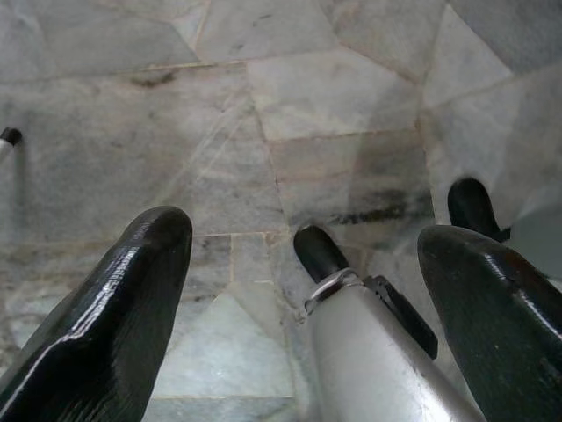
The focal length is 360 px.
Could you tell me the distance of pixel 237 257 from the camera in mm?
661

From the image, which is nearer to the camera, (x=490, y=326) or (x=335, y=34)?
(x=490, y=326)

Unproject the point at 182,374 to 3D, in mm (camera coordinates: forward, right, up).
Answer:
(674, -195, -317)

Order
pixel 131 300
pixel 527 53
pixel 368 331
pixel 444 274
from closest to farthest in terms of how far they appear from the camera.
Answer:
1. pixel 131 300
2. pixel 444 274
3. pixel 368 331
4. pixel 527 53

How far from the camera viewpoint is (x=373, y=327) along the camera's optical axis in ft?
0.646

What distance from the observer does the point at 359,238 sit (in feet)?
2.133

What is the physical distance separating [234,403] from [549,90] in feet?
2.677

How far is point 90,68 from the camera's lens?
667 millimetres

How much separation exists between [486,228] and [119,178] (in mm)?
673

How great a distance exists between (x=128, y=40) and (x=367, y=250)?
1.957 ft

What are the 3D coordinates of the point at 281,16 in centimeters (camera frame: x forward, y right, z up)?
(64.3, -0.3, 35.5)

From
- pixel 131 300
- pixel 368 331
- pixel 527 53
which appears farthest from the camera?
pixel 527 53

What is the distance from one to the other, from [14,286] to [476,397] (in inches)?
33.21

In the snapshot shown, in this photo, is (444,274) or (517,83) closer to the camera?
(444,274)

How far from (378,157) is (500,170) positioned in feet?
0.733

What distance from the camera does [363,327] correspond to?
0.202 metres

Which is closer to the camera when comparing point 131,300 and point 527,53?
point 131,300

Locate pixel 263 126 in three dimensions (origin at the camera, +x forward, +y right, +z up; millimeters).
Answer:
(653, -36, 155)

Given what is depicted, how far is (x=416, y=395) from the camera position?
0.476 feet

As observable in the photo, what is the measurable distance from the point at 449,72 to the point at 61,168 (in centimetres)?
74.9

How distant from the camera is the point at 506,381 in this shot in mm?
66

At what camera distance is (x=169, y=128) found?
2.176 ft

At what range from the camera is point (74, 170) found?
2.212 feet
